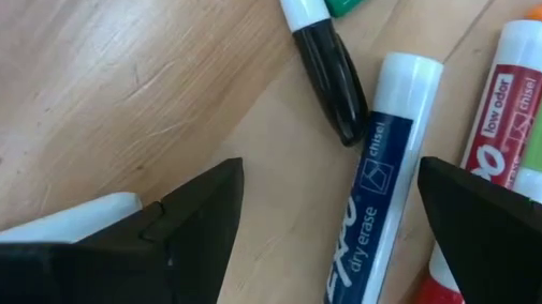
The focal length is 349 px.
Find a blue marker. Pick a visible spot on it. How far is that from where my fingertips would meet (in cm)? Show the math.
Where the fingertips would meet: at (335, 175), depth ≈ 11.0 cm
Blue marker: at (375, 185), depth ≈ 10.0 cm
Ahead = object depth − fingertip depth = 10.0 − 11.0 = -1.0 cm
Right of the fingertips ≈ 1.1 cm
Down from the fingertips ≈ 0.1 cm
Total distance = √(ahead² + right² + down²) = √((-1.0)² + 1.1² + 0.1²) = 1.5 cm
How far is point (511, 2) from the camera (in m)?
0.118
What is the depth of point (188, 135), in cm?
10.0
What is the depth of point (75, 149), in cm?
9.4
